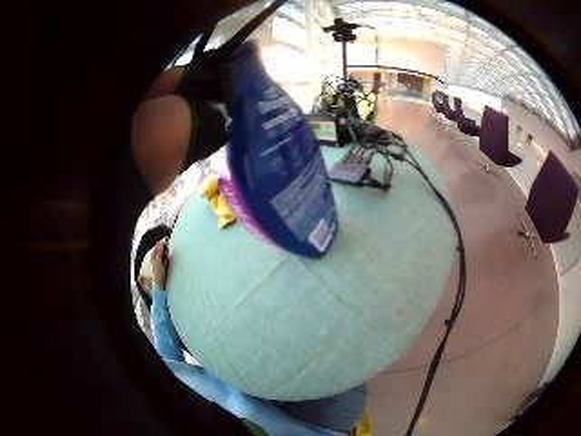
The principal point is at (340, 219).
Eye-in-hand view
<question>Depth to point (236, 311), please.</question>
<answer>~0.147m</answer>
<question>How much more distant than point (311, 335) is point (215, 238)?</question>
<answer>~0.084m</answer>
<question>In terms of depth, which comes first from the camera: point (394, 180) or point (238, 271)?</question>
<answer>point (238, 271)</answer>
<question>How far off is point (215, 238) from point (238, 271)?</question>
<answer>~0.103m</answer>
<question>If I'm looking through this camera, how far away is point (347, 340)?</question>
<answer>~0.128m</answer>
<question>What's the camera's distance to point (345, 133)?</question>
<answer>~0.384m</answer>
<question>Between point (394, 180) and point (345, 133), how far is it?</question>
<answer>~0.224m</answer>
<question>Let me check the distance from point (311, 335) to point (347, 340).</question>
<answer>~0.041m</answer>
